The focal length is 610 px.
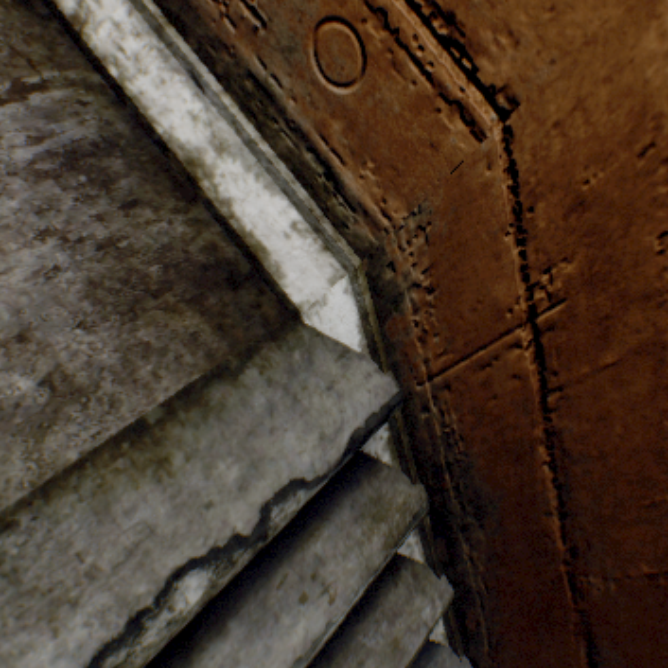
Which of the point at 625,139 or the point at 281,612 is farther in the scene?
the point at 281,612

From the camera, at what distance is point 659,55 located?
64 cm

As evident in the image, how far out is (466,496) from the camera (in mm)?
1362

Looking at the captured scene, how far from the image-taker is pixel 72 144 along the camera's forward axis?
122cm

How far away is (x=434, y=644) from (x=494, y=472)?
0.70 meters

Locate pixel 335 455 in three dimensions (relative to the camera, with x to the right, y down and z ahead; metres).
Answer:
(0.01, 0.22, 1.20)

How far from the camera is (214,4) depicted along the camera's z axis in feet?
3.63

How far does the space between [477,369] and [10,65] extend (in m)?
1.08

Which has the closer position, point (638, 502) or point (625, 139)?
point (625, 139)

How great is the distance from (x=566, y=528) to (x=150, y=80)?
1.23 metres

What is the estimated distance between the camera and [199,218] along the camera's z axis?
1281 millimetres

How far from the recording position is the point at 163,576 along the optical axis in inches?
39.4

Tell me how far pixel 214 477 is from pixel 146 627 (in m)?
0.22

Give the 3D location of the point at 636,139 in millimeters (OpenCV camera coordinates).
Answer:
(394, -252, 713)

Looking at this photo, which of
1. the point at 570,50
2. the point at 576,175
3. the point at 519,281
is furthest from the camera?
the point at 519,281

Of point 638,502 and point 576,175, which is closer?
point 576,175

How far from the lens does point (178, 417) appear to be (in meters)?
1.09

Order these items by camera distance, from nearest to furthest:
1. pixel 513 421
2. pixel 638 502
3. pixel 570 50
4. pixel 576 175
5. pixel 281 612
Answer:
pixel 570 50, pixel 576 175, pixel 638 502, pixel 513 421, pixel 281 612

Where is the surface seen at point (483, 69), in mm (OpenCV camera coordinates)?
(215, -381, 809)

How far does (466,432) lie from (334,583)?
0.39 meters

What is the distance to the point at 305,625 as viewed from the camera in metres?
1.24

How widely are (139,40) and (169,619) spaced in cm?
106

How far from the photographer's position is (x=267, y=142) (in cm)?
121
